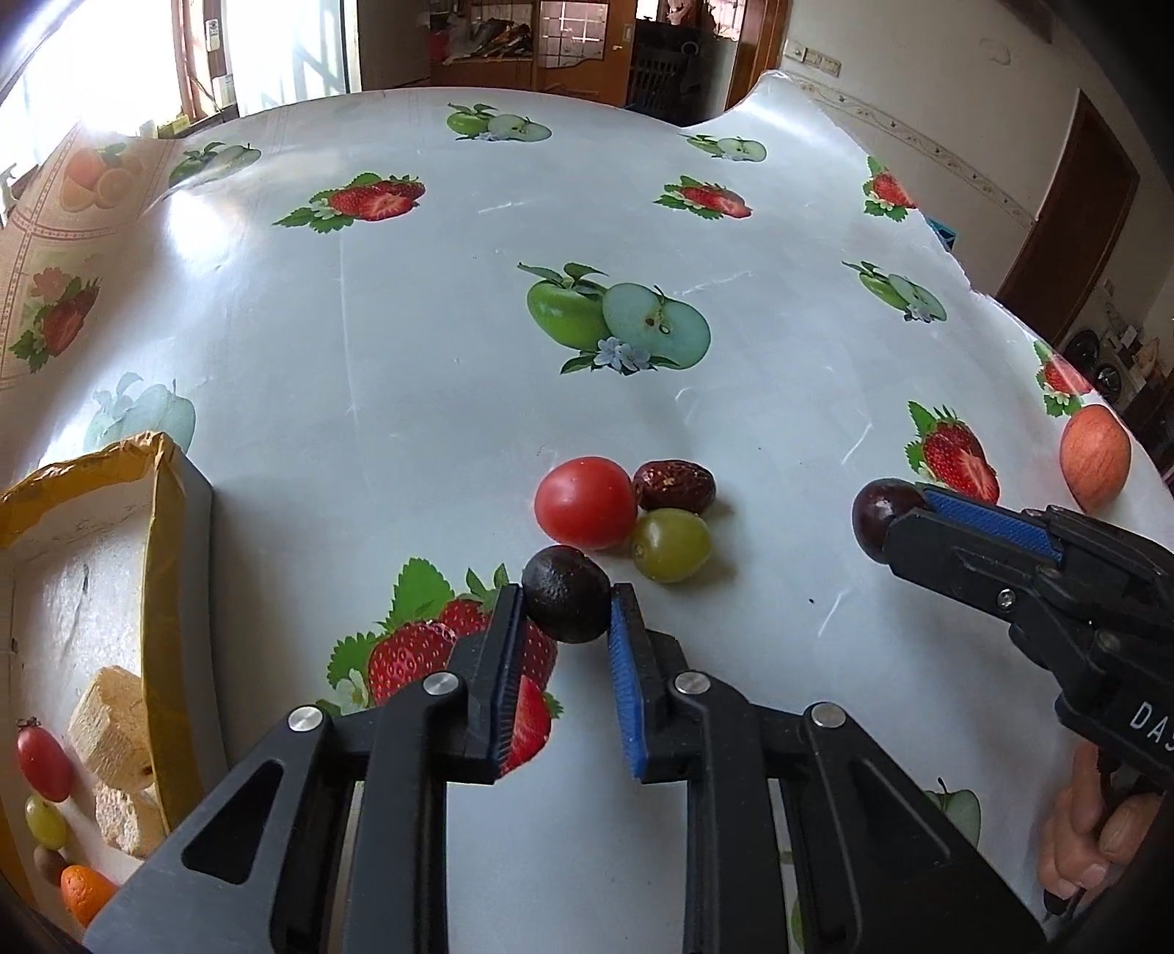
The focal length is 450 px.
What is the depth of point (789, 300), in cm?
22.0
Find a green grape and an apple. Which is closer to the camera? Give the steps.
Green grape: pixel (670, 541), depth ≈ 12.9 cm
Apple: pixel (670, 329), depth ≈ 19.5 cm
Compare the depths: 12.9 < 19.5
Closer to the camera: green grape
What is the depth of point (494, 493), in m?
0.147
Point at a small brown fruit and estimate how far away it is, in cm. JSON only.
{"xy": [682, 485], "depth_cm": 14.2}
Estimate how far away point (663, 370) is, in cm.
18.2
